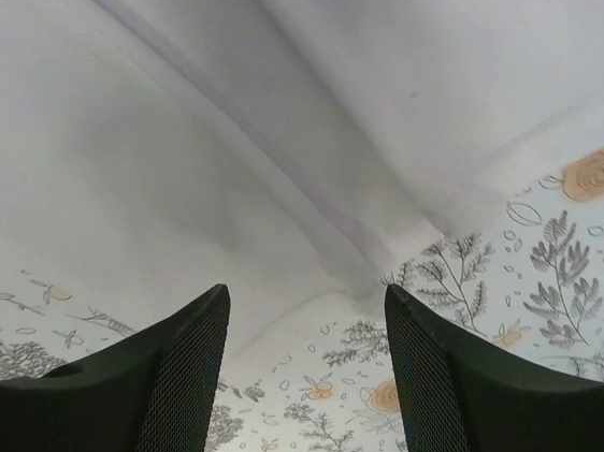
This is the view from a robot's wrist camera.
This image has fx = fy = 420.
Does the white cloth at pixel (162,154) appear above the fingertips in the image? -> Yes.
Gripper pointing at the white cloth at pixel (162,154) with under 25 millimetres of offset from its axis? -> No.
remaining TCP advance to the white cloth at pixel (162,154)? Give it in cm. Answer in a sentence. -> Along the tool axis, the white cloth at pixel (162,154) sits beyond the tool tip by 2.9 centimetres.
